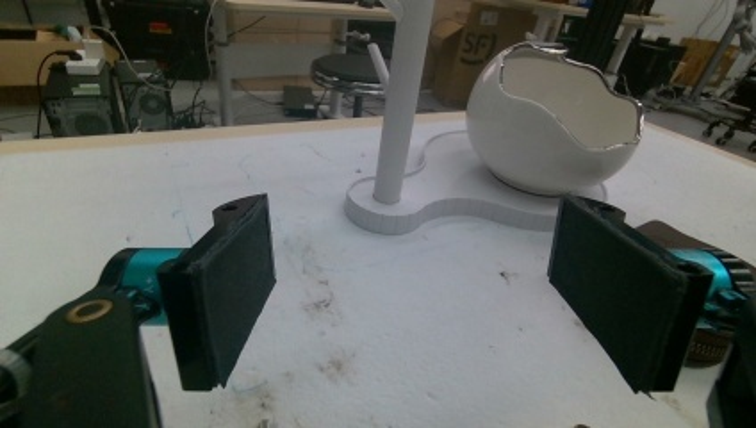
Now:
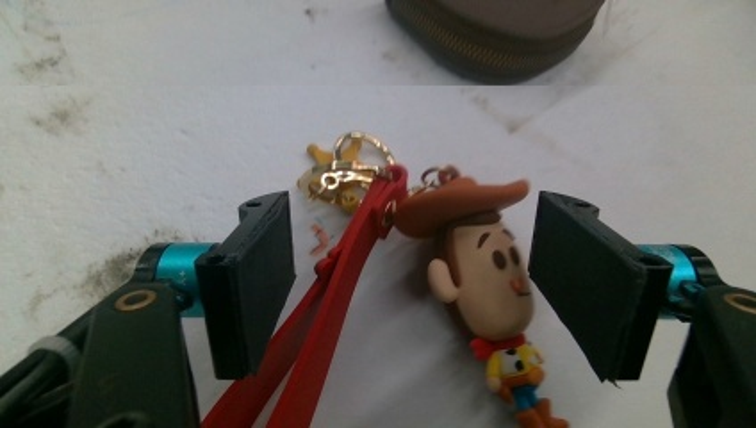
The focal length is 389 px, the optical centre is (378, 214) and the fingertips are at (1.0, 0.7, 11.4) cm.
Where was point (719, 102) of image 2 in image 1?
out of view
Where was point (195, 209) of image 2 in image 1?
out of view
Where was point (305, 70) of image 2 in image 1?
[515, 331]
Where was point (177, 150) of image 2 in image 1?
[429, 413]
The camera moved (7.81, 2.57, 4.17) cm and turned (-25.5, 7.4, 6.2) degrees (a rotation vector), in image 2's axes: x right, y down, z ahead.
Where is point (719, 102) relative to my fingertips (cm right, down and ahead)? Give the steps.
Match in image 1: out of view, so can't triangulate
Depth by eye ≈ 20.2 cm
Right of the camera ≈ 17.9 cm
Down from the camera ≈ -5.9 cm
From the fingertips = (right, down, depth) − fingertips = (17.9, -5.9, 20.2) − (1.0, 0.7, 11.4) = (16.9, -6.6, 8.8) cm
Between the fingers? no
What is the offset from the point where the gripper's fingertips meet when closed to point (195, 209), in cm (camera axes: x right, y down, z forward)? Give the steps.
Match in image 1: out of view, so can't triangulate
Depth by eye ≈ 13.0 cm
Right of the camera = (x − centre x) × depth ÷ focal length = (195 − 378) × 13.0 ÷ 389 = -6.1 cm
Down from the camera = (y − centre y) × depth ÷ focal length = (209 − 214) × 13.0 ÷ 389 = -0.2 cm
From the fingertips = (right, down, depth) − fingertips = (-6.1, -0.2, 13.0) − (1.0, 0.7, 11.4) = (-7.1, -0.9, 1.6) cm
Between the fingers? no
